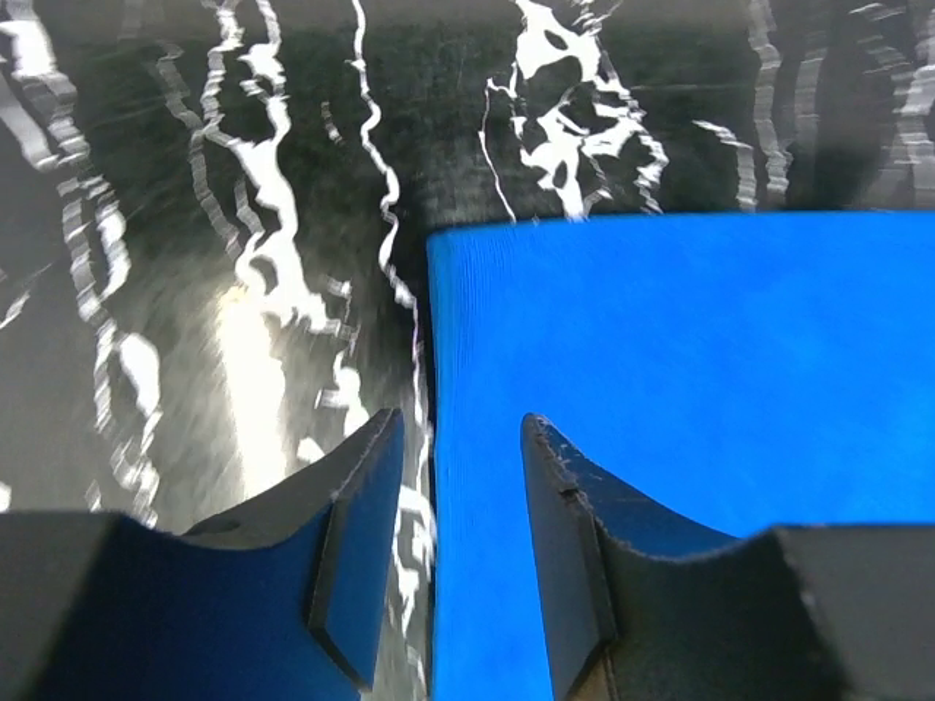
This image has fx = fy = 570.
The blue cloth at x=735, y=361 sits 0.133 metres from the gripper's fingertips.
